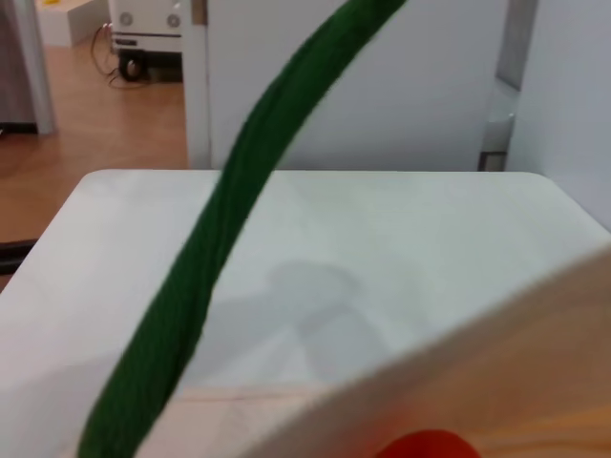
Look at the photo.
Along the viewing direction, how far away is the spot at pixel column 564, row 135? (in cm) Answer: It's 69 centimeters away.
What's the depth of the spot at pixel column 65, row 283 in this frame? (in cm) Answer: Maybe 49 centimeters.
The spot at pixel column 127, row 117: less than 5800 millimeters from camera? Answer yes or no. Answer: Yes
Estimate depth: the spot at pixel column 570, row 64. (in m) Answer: I'd estimate 0.67 meters.
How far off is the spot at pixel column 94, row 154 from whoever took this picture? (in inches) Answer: That's 81 inches.
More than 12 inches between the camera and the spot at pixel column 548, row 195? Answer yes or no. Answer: Yes
